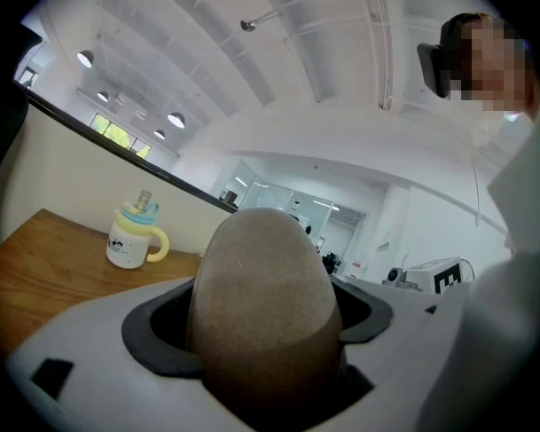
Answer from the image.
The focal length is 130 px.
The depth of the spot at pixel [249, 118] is 2.811 m.
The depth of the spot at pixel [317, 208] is 3.438 m.
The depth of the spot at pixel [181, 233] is 0.513 m.
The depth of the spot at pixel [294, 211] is 1.642 m.
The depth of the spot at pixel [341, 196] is 3.113 m.
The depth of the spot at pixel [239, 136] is 2.729 m.
